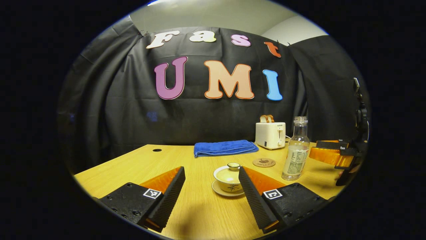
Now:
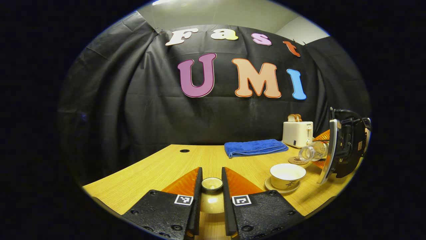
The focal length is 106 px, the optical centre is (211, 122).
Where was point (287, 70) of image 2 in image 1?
[263, 70]
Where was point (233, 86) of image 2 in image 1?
[204, 88]
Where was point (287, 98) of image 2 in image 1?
[261, 99]
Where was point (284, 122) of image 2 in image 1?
[256, 123]
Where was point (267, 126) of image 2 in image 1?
[239, 127]
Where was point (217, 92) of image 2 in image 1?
[188, 94]
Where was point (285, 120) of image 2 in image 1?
[258, 121]
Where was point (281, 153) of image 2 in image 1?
[249, 154]
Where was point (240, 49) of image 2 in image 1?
[215, 51]
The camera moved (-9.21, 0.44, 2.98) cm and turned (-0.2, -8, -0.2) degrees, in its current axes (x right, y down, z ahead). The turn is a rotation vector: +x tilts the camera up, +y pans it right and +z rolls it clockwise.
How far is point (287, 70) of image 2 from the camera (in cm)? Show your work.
Same point in image 1: (263, 70)
Lens distortion: too large to triangulate
Depth ≈ 59.1 cm
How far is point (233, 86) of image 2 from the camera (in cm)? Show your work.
Same point in image 1: (204, 88)
Lens distortion: too large to triangulate
Depth ≈ 63.3 cm
